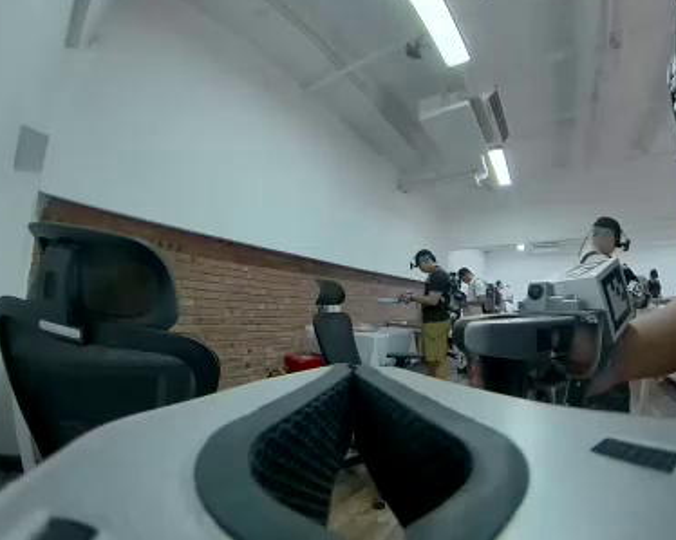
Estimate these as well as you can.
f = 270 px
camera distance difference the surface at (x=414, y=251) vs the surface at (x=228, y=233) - 2.55 metres
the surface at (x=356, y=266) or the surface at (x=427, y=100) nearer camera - The surface at (x=427, y=100)
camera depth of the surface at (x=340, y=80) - 2.30 metres
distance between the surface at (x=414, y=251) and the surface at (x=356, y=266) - 1.69 metres
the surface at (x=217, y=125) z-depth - 1.75 metres
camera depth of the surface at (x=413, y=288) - 4.57 metres
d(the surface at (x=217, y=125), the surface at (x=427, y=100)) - 1.95 metres
